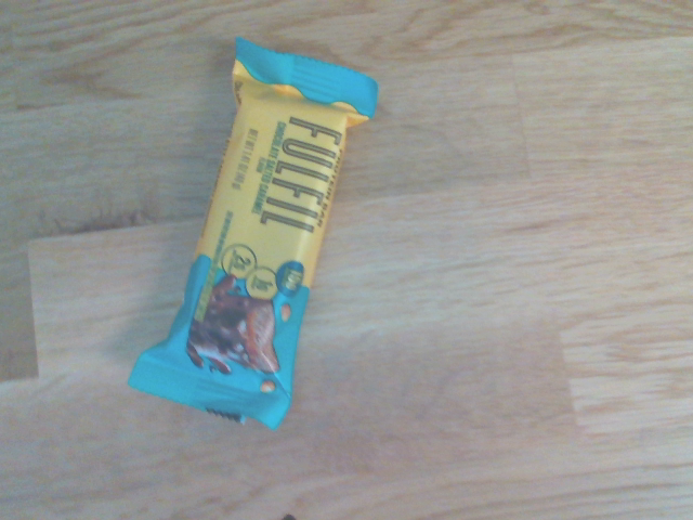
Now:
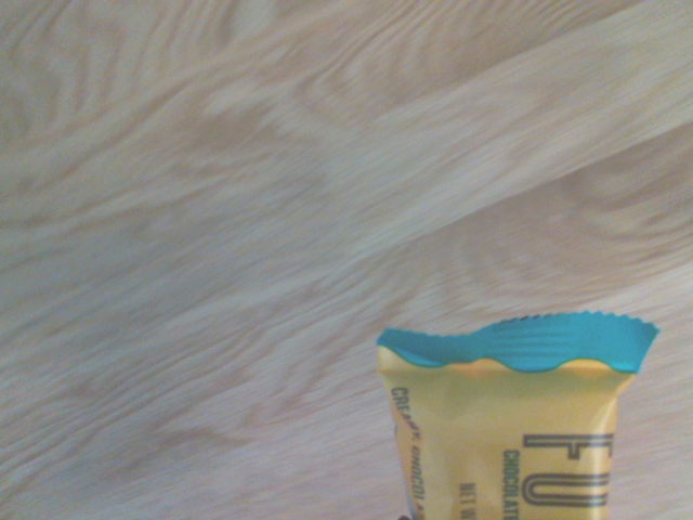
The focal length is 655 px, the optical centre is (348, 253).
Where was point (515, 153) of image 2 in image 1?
out of view
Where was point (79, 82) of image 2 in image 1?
out of view
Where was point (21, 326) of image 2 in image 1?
out of view
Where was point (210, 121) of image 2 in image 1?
out of view
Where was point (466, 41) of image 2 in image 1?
out of view
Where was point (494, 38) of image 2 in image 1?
out of view
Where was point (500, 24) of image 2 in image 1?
out of view
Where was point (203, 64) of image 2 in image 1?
out of view
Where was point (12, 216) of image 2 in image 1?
out of view
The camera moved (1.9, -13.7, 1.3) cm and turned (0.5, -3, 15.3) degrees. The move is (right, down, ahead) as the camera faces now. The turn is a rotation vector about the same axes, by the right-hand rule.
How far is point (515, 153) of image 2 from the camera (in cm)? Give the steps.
Match in image 1: out of view, so can't triangulate
Depth ≈ 25.8 cm
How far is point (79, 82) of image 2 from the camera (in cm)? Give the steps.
Match in image 1: out of view, so can't triangulate
Depth ≈ 26.8 cm
